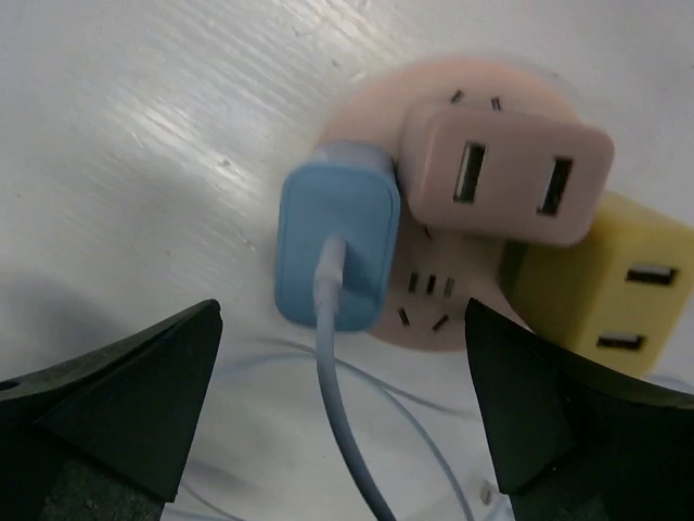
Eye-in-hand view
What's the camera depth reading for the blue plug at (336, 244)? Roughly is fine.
Close to 98 millimetres.
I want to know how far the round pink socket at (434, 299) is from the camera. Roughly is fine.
Around 153 millimetres.
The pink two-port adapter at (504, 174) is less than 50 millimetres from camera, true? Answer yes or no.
No
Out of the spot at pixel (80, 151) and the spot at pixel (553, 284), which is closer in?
The spot at pixel (553, 284) is nearer.
